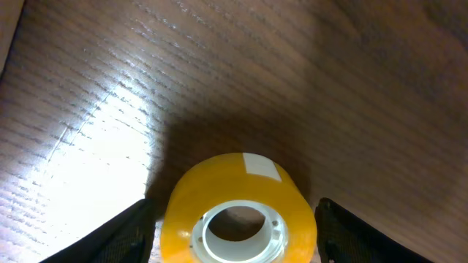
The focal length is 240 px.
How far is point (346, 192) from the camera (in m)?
0.104
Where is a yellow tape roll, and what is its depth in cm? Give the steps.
Location: (236, 179)
Endpoints: (167, 208), (309, 208)
Apparent size = 309 − 167 = 142 px
Physical size ≈ 4.8 cm
Distance from the camera = focal length × physical size / apparent size = 240 × 4.8 / 142 = 8.1 cm
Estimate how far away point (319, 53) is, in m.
0.086
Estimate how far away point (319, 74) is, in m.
0.089
